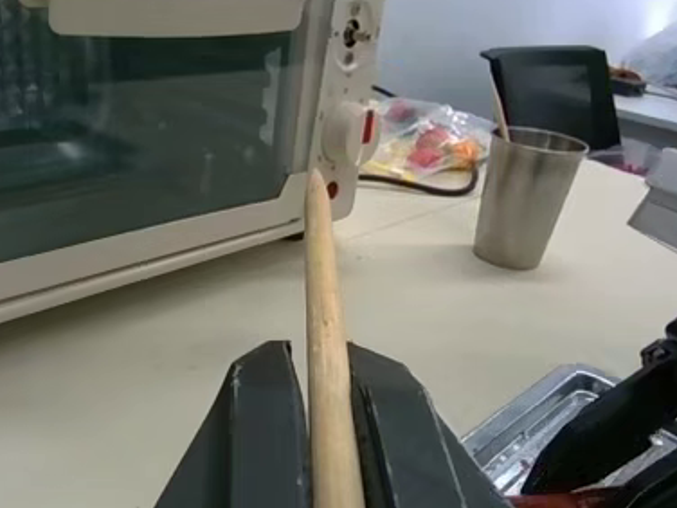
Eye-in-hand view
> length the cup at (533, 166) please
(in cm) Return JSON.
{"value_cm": 10.2}
